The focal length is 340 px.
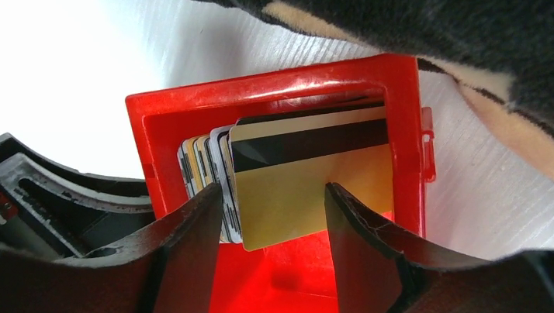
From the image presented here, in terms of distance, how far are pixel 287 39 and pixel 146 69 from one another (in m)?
0.108

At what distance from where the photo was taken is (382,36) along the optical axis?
7.8 cm

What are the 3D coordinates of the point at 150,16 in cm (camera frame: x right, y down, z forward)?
(-8.3, -9.2, 21.8)

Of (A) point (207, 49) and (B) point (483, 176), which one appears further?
(A) point (207, 49)

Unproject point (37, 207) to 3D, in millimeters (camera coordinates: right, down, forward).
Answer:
(-93, 20, 129)

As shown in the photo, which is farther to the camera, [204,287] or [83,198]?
[83,198]

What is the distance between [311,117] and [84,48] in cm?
20.9

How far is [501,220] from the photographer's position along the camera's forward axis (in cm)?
17.2

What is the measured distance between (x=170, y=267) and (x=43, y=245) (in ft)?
0.315

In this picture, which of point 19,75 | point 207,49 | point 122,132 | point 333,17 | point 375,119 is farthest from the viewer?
point 19,75

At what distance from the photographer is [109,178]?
0.195 metres

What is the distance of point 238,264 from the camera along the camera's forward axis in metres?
0.210

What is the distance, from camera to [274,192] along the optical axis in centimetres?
13.8

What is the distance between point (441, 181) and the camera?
0.179 metres

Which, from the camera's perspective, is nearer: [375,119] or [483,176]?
[375,119]

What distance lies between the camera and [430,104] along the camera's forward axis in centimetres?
16.9

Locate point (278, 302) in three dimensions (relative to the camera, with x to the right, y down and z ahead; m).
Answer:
(0.001, 0.099, 0.227)

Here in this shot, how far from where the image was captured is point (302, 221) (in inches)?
5.69

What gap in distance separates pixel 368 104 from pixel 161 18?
15.5 centimetres

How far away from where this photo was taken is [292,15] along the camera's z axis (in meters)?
0.159

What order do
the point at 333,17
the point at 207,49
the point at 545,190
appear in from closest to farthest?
1. the point at 333,17
2. the point at 545,190
3. the point at 207,49

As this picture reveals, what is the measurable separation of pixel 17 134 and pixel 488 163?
38.4 centimetres

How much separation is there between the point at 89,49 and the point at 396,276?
269 mm
